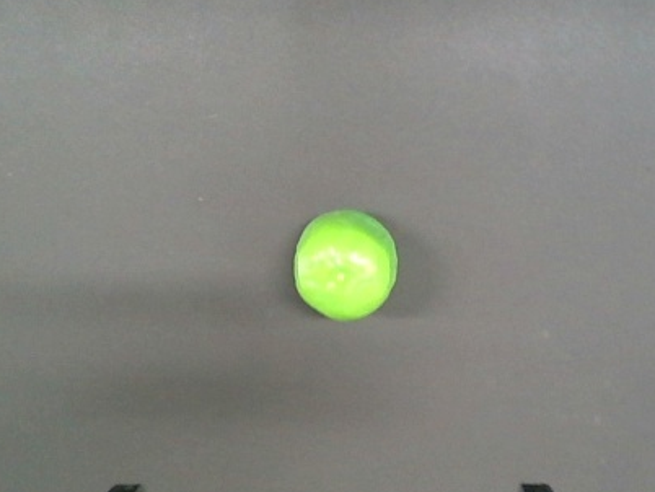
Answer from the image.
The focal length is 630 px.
the glossy green apple width (real) (millimetres):
74
camera-to-glossy green apple distance (millimetres):
429
